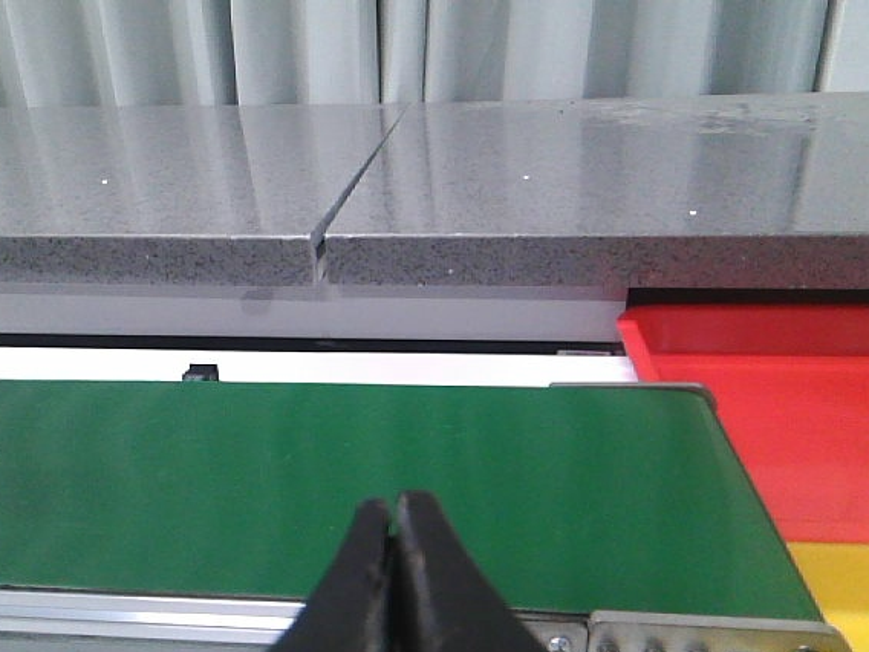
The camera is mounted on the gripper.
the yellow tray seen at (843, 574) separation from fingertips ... 29.7 cm
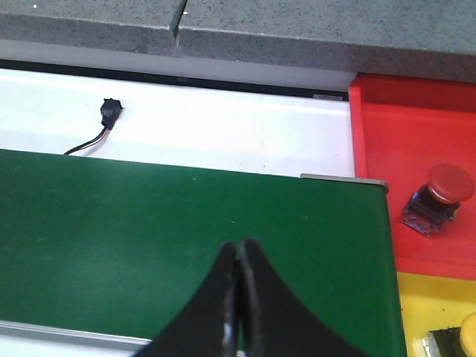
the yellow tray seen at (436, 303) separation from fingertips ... 30.3 cm
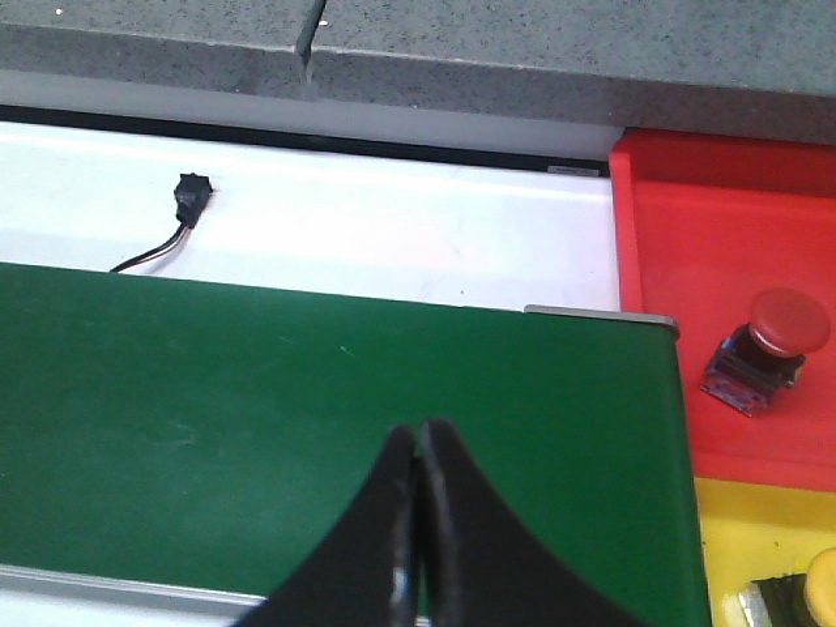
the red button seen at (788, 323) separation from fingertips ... 27.8 cm
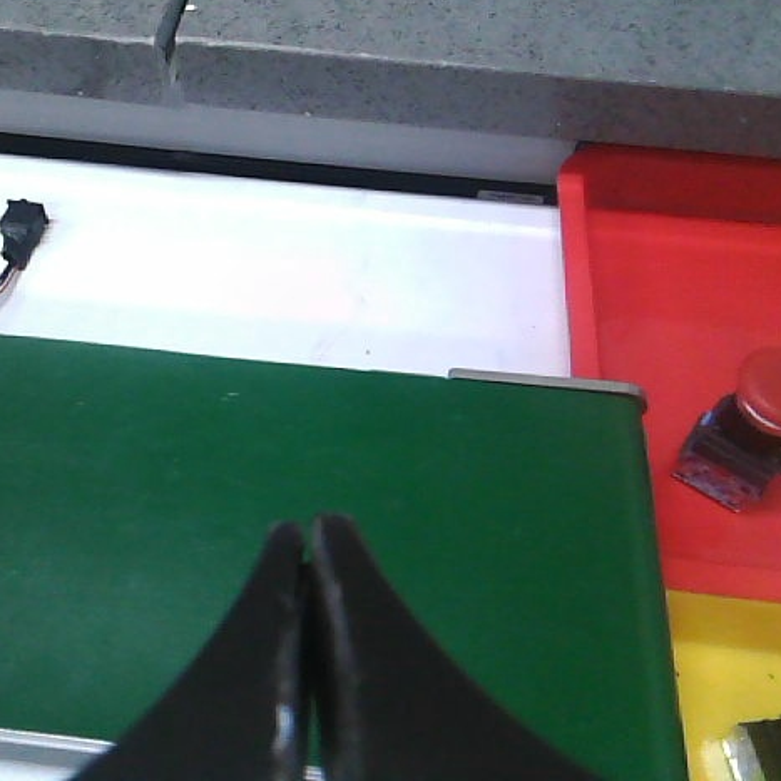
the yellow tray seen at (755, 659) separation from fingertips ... 30.2 cm
